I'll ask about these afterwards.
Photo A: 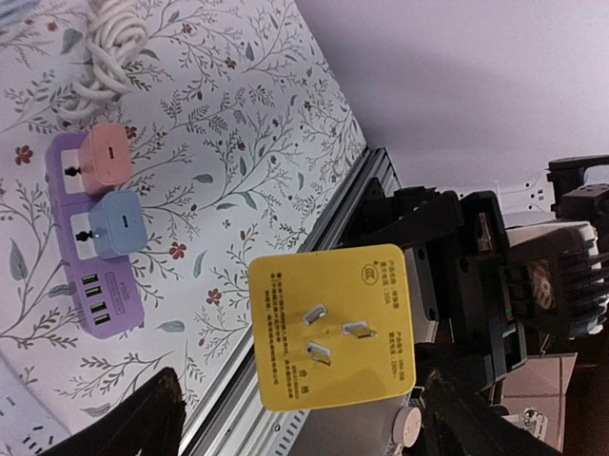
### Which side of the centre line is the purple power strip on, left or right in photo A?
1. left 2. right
1

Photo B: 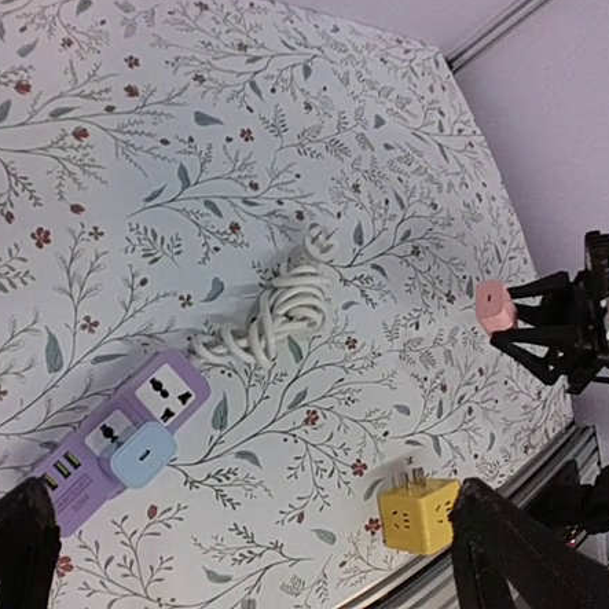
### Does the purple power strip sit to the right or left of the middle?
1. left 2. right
1

